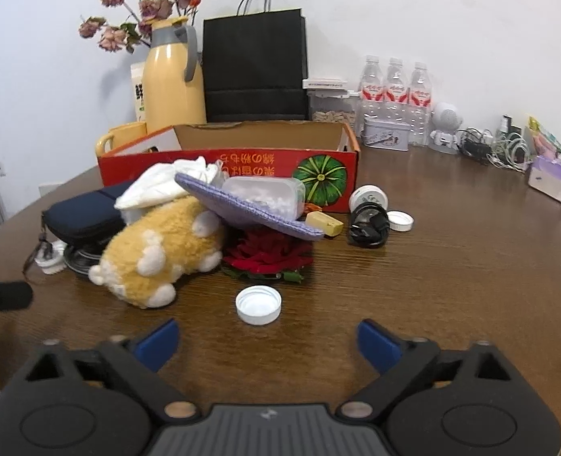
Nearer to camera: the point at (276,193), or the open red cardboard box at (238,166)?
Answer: point at (276,193)
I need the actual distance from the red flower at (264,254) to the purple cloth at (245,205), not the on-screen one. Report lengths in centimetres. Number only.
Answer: 5.1
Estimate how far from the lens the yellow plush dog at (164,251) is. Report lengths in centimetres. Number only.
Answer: 19.0
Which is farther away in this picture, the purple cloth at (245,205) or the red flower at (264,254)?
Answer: red flower
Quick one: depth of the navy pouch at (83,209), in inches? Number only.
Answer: 9.6
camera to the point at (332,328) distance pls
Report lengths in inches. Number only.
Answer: 7.2
